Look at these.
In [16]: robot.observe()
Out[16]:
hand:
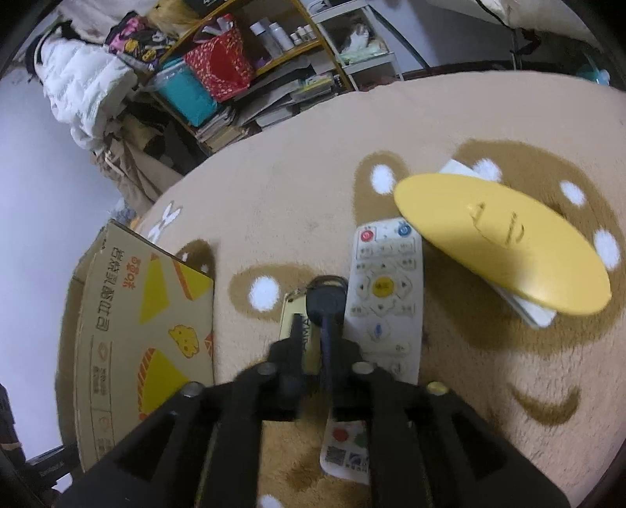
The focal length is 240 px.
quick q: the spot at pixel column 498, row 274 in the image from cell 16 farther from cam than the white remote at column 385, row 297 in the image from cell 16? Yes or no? No
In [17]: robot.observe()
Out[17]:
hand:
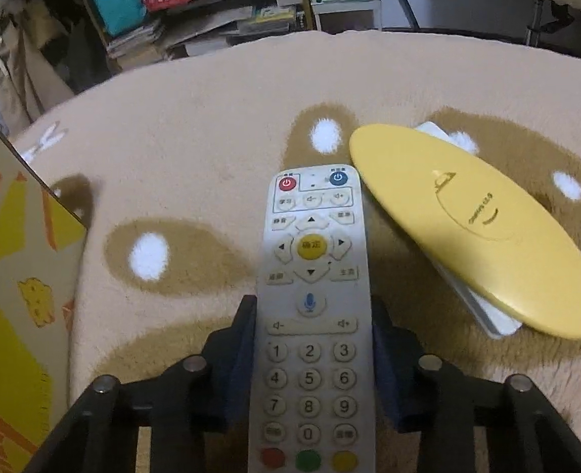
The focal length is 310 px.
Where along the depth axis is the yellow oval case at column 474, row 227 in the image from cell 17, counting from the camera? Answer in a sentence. The distance from the camera to the yellow oval case at column 474, row 227 in the image from cell 17 comes out to 0.105 metres.
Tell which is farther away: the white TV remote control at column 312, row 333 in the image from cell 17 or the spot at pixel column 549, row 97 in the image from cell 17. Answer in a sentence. Between the spot at pixel column 549, row 97 in the image from cell 17 and the white TV remote control at column 312, row 333 in the image from cell 17, the one that lies farther from the camera is the spot at pixel column 549, row 97 in the image from cell 17.
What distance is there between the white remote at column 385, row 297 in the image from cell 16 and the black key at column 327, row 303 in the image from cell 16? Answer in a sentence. The 3D distance between the white remote at column 385, row 297 in the image from cell 16 and the black key at column 327, row 303 in the image from cell 16 comes to 0.032 metres.
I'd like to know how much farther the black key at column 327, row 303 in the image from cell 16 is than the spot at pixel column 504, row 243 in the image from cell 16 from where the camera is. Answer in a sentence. Compared with the spot at pixel column 504, row 243 in the image from cell 16, the black key at column 327, row 303 in the image from cell 16 is farther from the lens by 0.042 metres.
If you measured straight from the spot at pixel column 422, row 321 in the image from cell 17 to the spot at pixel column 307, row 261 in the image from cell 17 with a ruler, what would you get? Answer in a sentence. The 3D distance between the spot at pixel column 422, row 321 in the image from cell 17 and the spot at pixel column 307, row 261 in the image from cell 17 comes to 0.052 metres.
